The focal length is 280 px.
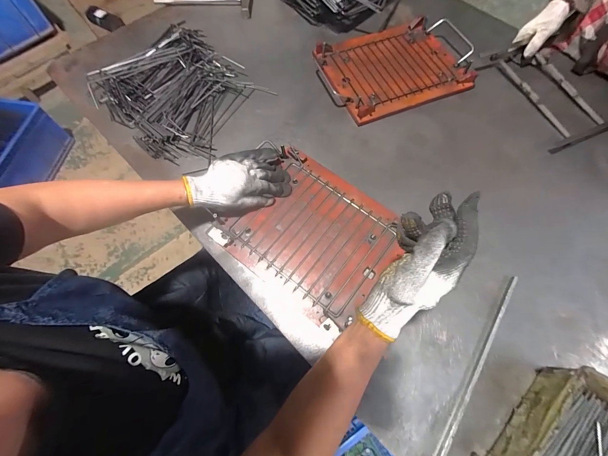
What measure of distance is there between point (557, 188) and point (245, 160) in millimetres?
617

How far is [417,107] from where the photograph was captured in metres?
0.63

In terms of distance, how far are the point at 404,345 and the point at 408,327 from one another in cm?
2.8

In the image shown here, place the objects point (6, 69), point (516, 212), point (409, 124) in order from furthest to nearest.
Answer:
point (6, 69)
point (409, 124)
point (516, 212)

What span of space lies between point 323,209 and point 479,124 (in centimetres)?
40.2

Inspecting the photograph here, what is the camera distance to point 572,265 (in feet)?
1.65

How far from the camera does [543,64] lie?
2.224ft

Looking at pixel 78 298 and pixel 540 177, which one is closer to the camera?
pixel 78 298

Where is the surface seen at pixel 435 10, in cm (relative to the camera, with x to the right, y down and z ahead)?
(38.1, -63.0, 81.0)

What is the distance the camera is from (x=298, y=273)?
1.573ft

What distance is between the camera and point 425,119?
2.031 ft

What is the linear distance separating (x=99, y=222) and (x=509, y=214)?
2.286 ft

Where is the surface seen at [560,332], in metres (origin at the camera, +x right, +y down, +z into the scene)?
(0.416, 0.170, 0.455)

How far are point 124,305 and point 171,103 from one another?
0.47m

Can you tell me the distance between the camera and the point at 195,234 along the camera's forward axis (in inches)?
20.63

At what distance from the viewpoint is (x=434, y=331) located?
0.45 m

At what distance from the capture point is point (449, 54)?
675mm

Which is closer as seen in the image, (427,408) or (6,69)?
(427,408)

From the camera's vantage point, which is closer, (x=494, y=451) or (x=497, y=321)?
(x=494, y=451)

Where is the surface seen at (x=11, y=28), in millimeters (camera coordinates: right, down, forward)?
(-1532, -1047, 1467)

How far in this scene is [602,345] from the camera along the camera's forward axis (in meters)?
0.45

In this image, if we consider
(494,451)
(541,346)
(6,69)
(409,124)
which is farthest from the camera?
(6,69)

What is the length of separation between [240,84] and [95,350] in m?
0.60
